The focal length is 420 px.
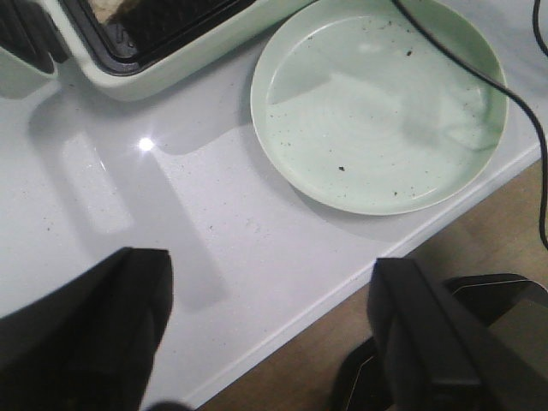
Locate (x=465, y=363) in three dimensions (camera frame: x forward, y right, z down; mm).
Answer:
(74, 33, 31)

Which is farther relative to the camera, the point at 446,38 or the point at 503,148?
the point at 446,38

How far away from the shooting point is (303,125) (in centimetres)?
32.9

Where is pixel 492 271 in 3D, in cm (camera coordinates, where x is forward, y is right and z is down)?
(102.1, 52.6, 20.6)

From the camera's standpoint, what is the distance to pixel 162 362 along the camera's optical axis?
0.955ft

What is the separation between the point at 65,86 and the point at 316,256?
0.843 feet

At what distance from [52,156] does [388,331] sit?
1.083 ft

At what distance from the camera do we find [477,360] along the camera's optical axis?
0.241ft

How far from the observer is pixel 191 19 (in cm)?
29.6

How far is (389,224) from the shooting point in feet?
0.996

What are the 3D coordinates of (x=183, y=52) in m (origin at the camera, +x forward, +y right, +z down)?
(0.291, -0.063, -0.092)

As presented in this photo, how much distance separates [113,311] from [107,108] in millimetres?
301

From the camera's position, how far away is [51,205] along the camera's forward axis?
0.333 meters

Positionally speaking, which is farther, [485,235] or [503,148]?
[485,235]

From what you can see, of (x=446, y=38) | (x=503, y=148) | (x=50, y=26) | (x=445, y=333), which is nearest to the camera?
(x=445, y=333)

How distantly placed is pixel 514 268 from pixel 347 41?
0.903 meters

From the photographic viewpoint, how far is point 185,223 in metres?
0.319

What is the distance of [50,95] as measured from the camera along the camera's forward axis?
36.2 cm

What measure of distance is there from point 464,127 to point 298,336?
0.195m

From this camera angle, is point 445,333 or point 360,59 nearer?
point 445,333

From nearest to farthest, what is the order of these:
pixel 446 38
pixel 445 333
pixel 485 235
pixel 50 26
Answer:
pixel 445 333, pixel 50 26, pixel 446 38, pixel 485 235

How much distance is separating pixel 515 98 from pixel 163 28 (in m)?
0.262

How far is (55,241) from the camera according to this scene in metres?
0.323
